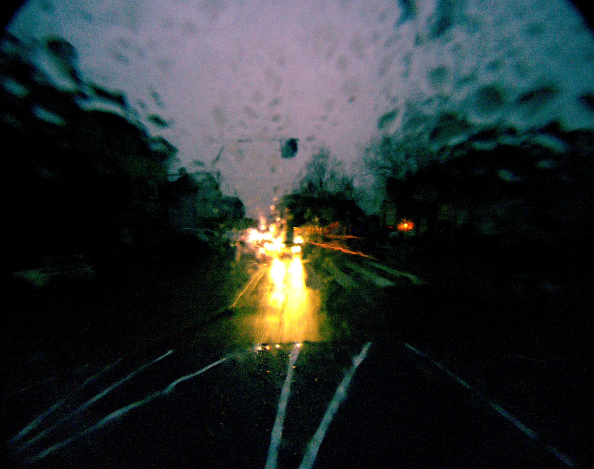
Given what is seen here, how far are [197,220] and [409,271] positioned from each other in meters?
22.3

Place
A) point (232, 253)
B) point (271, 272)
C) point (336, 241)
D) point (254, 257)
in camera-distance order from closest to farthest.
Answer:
point (271, 272), point (254, 257), point (232, 253), point (336, 241)

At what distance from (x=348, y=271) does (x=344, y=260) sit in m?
3.23

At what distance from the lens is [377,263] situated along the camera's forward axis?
1023cm

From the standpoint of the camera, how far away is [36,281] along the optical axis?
467 cm

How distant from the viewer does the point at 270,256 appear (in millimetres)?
15253

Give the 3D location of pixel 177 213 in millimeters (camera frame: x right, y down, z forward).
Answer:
(-13519, -2314, 24027)

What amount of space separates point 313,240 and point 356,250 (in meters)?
14.0

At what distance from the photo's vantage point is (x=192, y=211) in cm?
2391

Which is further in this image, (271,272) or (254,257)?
(254,257)

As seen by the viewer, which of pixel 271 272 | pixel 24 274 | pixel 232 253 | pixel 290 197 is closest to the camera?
pixel 24 274

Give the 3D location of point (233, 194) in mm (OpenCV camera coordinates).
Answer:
(-15514, -9687, 52238)

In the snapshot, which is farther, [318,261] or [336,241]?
[336,241]

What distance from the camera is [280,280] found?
7472 millimetres

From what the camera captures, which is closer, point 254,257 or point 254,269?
point 254,269

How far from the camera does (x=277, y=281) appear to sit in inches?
294

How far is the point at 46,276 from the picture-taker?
483cm

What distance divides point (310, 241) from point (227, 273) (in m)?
21.6

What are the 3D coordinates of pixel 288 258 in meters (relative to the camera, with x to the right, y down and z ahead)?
(-0.62, 1.77, 15.43)

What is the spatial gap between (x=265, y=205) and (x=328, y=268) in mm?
4464

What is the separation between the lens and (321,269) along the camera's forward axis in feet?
30.2

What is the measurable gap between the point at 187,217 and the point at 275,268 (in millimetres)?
18202

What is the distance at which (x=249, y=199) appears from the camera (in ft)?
34.7
